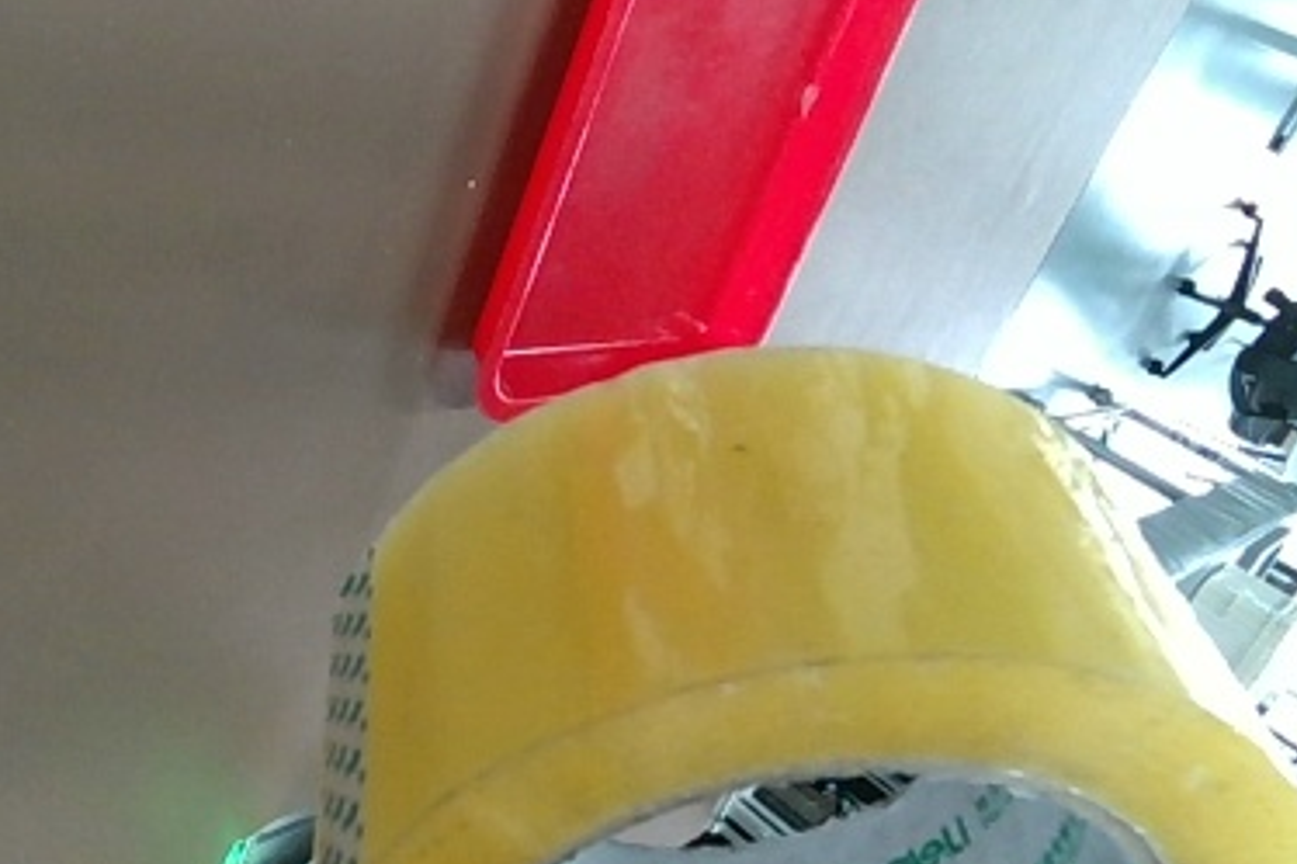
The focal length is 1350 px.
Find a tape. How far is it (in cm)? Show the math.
Position in the image: (750, 567)
Opposite edges: (328, 751), (1278, 771)
Size in pixels = √((1278 − 328)² + (771 − 751)²) = 950 px
Physical size ≈ 9.2 cm
Distance from the camera = focal length × physical size / size in pixels = 1350 × 9.2 / 950 = 13.1 cm
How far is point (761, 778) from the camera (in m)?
0.12
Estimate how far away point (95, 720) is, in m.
0.65
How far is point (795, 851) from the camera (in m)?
0.20
